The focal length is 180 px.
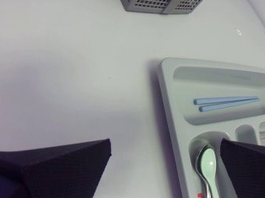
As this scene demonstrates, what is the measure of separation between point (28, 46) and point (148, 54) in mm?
158

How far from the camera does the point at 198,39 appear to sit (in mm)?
287

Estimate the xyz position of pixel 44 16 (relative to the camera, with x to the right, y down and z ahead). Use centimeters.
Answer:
(-12.5, -10.8, 19.8)

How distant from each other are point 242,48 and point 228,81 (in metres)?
0.16

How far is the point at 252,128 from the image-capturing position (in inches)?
7.50

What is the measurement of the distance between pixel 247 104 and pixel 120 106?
0.761 feet

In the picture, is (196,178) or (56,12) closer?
(196,178)

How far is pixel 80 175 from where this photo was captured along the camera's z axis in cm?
7.1

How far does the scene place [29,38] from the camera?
18.1 centimetres

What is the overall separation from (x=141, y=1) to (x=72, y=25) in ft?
0.34

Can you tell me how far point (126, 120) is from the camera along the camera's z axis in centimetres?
18.8

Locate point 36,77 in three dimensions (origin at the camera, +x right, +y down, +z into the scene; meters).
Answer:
(-0.105, -0.023, 0.170)

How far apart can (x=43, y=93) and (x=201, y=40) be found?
0.27 m

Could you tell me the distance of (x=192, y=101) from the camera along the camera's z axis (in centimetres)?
22.5

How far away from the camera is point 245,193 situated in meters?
0.06

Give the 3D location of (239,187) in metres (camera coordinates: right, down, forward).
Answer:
(0.052, 0.046, 0.069)

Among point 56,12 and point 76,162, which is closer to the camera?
point 76,162

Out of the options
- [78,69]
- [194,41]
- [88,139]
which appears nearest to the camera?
[88,139]

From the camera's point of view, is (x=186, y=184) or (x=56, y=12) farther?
(x=56, y=12)

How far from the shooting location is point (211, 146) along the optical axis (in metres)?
0.19

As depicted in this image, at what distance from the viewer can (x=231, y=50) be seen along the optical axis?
1.049 ft

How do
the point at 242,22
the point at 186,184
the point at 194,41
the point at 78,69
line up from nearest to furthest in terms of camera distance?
the point at 186,184 → the point at 78,69 → the point at 194,41 → the point at 242,22

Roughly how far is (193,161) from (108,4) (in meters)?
0.25
